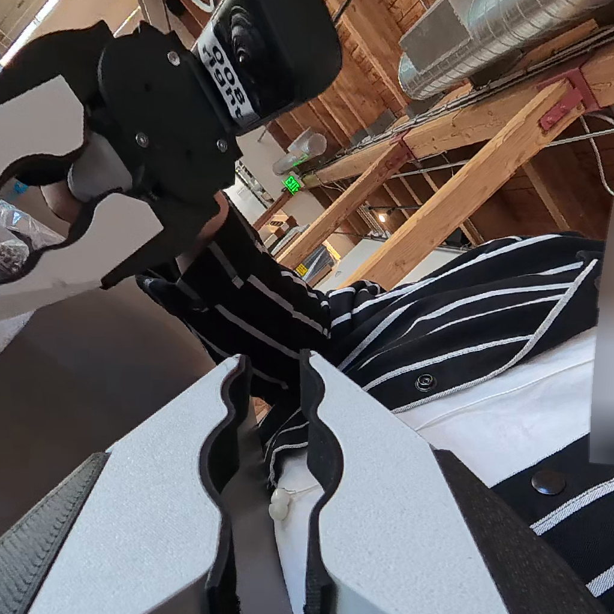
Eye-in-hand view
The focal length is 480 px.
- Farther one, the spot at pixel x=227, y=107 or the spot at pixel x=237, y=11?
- The spot at pixel x=227, y=107.
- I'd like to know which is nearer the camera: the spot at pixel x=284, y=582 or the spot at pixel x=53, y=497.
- The spot at pixel x=53, y=497.
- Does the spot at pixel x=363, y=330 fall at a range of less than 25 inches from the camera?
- Yes.
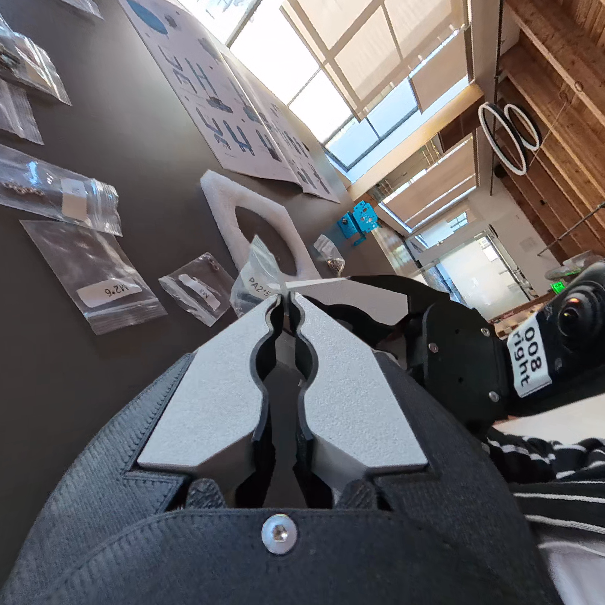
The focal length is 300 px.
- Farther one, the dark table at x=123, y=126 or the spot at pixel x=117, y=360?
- The dark table at x=123, y=126.
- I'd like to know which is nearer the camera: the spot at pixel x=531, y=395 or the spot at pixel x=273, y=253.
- The spot at pixel x=531, y=395.
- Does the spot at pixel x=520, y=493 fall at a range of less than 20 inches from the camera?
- Yes.
